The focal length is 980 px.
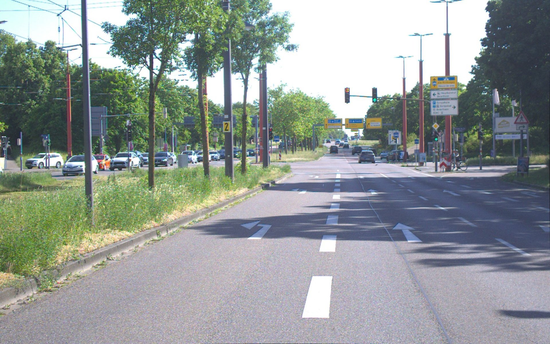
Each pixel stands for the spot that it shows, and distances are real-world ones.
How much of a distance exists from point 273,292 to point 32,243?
2675 mm

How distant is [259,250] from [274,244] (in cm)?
114

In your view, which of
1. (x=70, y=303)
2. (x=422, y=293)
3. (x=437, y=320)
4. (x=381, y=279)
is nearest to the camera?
(x=437, y=320)

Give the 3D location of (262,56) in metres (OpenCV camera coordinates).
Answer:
(-0.49, -5.02, 44.42)

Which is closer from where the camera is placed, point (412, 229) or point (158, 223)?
point (158, 223)

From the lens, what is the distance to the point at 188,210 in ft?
69.1

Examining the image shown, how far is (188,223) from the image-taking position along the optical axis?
19710mm

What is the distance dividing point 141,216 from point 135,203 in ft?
4.68

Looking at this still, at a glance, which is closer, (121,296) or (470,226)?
(121,296)

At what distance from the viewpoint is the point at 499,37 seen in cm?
5255

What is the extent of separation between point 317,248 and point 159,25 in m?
8.39

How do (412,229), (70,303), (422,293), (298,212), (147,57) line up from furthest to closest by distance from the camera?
(298,212)
(147,57)
(412,229)
(422,293)
(70,303)

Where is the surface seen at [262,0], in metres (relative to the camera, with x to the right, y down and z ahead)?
(-0.44, -7.17, 42.10)

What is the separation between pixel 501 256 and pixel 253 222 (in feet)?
23.6

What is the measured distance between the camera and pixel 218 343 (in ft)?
25.7

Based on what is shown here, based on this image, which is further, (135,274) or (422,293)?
(135,274)

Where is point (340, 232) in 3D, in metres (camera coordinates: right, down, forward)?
(1.28, 1.21, 18.65)

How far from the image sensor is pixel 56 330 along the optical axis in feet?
27.5

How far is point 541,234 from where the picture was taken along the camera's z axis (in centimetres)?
1873

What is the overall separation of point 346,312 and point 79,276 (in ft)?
12.5

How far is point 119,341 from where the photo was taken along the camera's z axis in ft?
26.0

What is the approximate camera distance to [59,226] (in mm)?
12520

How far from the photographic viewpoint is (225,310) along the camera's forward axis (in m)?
9.54
